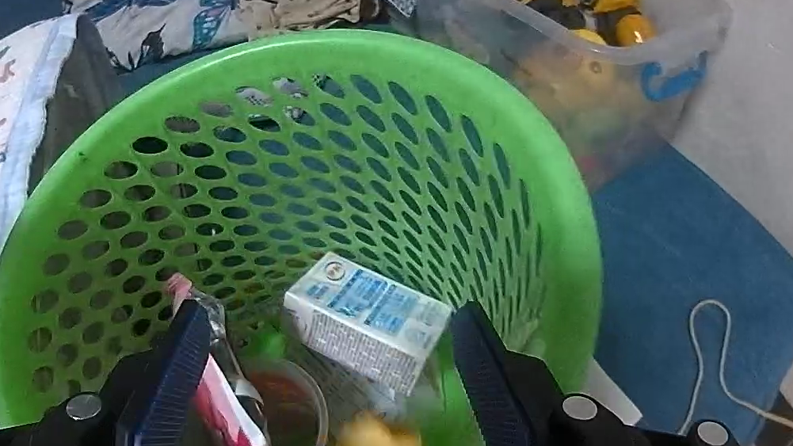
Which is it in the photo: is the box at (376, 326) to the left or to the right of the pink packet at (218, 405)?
right
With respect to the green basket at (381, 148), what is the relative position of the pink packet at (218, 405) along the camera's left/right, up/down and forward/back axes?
left: 0.088 meters; down: 0.135 meters; back: 0.062 meters
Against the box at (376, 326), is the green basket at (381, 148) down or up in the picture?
up
